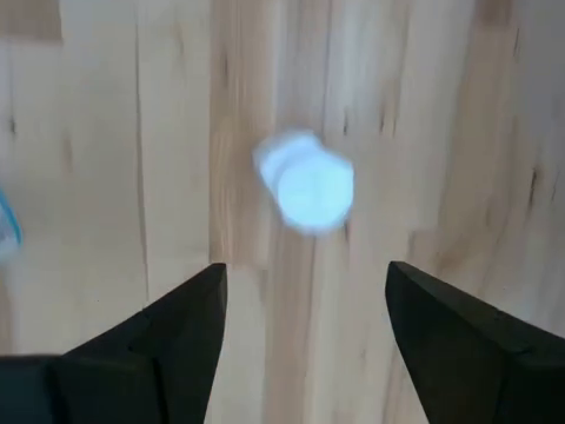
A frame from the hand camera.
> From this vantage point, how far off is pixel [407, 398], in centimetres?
34.8 cm
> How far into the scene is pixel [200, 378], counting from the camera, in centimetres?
8.0 cm
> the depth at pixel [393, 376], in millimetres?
337 mm
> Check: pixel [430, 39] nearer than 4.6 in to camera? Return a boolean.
false
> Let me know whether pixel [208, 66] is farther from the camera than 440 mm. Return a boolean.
false
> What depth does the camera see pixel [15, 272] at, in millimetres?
254 mm
